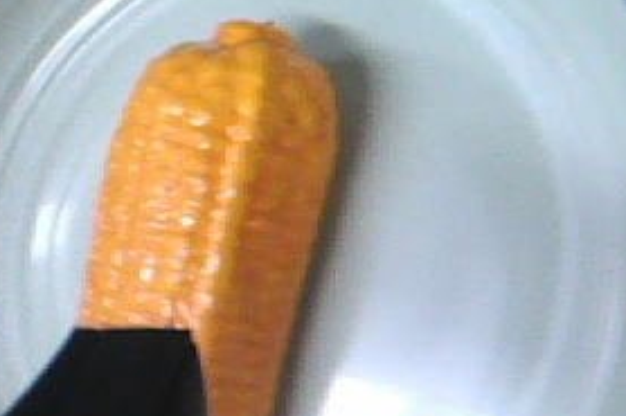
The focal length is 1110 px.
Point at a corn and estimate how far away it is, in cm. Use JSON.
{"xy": [210, 196], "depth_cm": 21.3}
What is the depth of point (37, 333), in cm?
26.6
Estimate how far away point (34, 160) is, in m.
0.28
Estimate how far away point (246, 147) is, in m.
0.21
